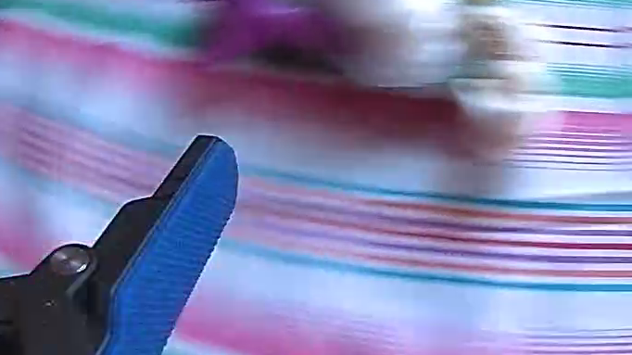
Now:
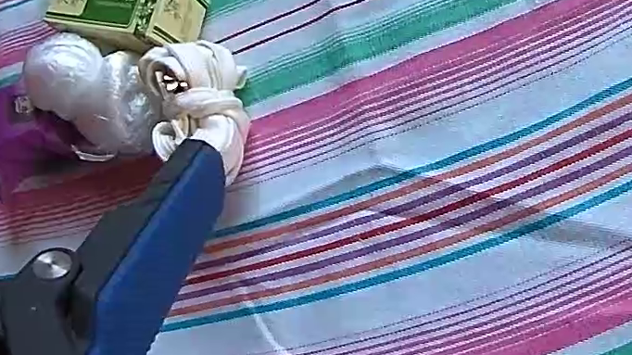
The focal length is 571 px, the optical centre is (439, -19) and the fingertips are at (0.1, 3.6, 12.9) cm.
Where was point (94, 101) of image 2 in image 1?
[404, 25]
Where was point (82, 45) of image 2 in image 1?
out of view
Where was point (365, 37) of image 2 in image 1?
out of view
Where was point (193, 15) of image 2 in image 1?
out of view
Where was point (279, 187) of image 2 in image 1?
[550, 179]
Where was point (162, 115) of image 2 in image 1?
[466, 71]
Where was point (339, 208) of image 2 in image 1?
[601, 216]
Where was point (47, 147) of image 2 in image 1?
[299, 42]
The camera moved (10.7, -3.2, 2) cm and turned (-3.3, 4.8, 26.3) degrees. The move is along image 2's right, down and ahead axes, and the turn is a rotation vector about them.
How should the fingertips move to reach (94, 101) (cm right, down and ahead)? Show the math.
Match in image 1: (404, 25)
Lens distortion: too large to triangulate
Estimated depth ≈ 18.1 cm
Right of the camera ≈ -12.8 cm
Down from the camera ≈ 4.5 cm
From the fingertips = (right, down, depth) - fingertips = (-12.8, 4.5, 18.1) - (0.1, 3.6, 12.9) = (-12.9, 0.9, 5.2) cm
If I closed now, would that point be between the fingertips? no
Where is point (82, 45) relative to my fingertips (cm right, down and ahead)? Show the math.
Match in image 1: out of view, so can't triangulate
Estimated depth ≈ 19.2 cm
Right of the camera ≈ -14.1 cm
Down from the camera ≈ 2.5 cm
From the fingertips = (right, down, depth) - fingertips = (-14.1, 2.5, 19.2) - (0.1, 3.6, 12.9) = (-14.2, -1.1, 6.3) cm
If I closed now, would that point be between the fingertips? no
